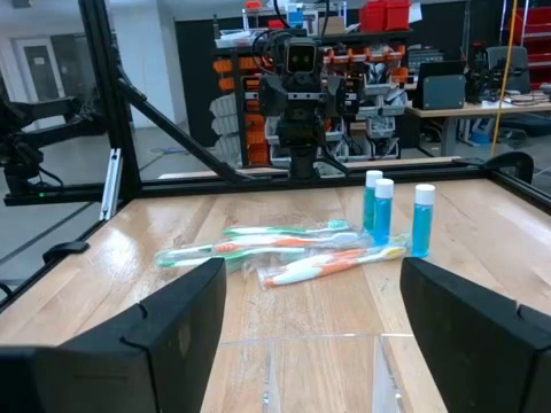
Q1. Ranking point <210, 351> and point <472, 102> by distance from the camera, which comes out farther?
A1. Comparing how far point <210, 351> and point <472, 102> are from the camera, the farther is point <472, 102>.

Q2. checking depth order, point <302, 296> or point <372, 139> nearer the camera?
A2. In the depth comparison of point <302, 296> and point <372, 139>, the closer one is point <302, 296>.

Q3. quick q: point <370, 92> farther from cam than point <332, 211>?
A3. Yes

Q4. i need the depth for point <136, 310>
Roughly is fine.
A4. Point <136, 310> lies at roughly 7 centimetres from the camera.

